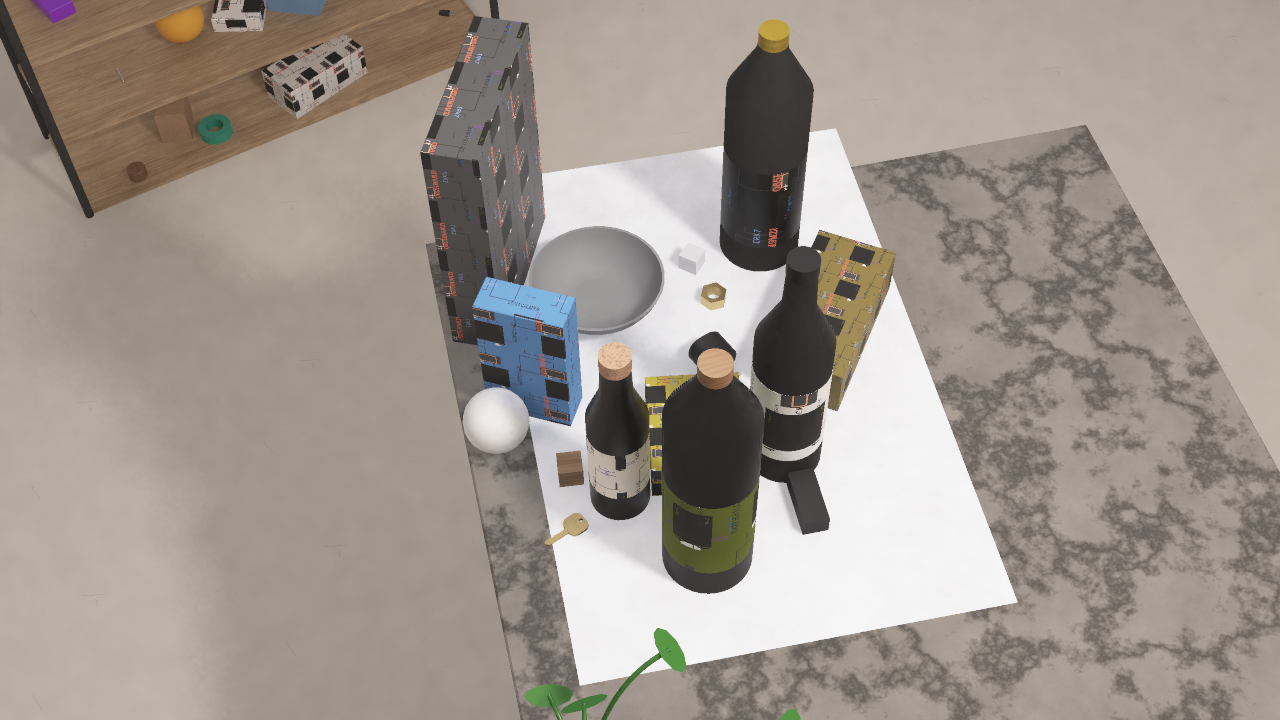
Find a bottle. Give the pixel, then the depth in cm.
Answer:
[618,438], 146.9 cm

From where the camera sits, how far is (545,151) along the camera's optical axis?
289.5 centimetres

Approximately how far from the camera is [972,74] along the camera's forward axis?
3000 mm

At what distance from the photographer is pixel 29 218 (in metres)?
2.81

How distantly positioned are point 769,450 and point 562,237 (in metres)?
0.36

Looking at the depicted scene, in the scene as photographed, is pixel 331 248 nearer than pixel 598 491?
No

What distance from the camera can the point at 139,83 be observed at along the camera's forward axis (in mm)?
2750

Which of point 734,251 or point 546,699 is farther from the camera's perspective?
point 734,251

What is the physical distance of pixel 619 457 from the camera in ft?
4.89

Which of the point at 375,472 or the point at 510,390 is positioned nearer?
the point at 510,390

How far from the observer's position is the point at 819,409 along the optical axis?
1.52 meters

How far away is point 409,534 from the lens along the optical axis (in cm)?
242.2

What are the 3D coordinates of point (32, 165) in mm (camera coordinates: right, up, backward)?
(-1094, 350, -2889)

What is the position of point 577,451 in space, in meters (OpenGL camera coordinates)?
(-0.062, -0.091, -1.601)

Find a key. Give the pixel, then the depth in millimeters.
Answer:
[570,528], 1573 millimeters

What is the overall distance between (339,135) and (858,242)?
4.819 ft

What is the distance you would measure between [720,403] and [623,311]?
42.8 cm

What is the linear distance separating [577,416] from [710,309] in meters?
0.20

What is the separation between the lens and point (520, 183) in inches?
65.58
